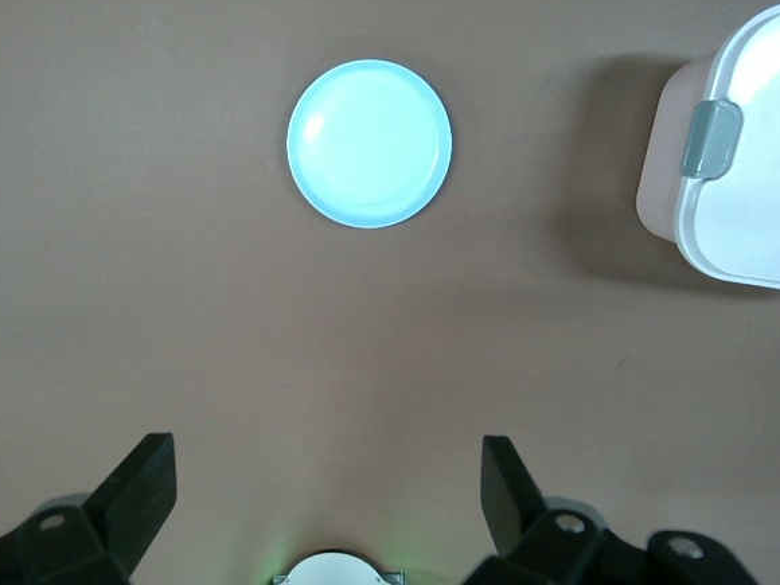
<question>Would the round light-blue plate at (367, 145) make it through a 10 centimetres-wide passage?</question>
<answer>No.</answer>
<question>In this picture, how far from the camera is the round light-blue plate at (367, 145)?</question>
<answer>23.5 inches.</answer>
